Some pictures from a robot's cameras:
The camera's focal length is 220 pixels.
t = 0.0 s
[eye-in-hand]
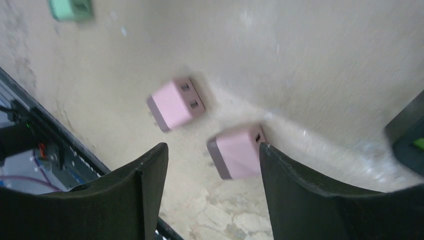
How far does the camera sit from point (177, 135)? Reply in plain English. Depth: 9.8 inches.
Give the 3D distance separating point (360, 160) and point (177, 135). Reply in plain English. Around 6.9 inches, point to point.
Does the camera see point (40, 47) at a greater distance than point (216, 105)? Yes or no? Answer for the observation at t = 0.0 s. Yes
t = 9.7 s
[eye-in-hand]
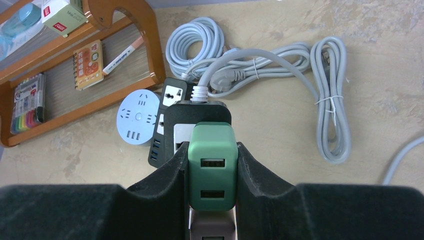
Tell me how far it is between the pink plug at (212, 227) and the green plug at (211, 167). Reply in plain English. approx 1.3 inches
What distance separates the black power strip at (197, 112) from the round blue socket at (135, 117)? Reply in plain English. I'd say 11.8 inches.
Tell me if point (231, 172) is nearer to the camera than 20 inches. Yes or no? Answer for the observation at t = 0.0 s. Yes
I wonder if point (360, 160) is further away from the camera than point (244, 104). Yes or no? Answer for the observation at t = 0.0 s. No
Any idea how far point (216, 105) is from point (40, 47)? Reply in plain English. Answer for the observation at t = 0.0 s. Around 13.7 inches, point to point.
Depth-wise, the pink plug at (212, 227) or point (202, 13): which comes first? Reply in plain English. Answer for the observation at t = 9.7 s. The pink plug at (212, 227), it seems.
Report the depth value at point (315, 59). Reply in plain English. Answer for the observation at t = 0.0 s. Somewhere near 6.0 inches.
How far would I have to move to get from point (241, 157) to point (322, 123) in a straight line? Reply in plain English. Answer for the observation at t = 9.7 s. ~9.3 inches
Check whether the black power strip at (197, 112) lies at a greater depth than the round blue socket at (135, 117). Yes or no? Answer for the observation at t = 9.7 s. No
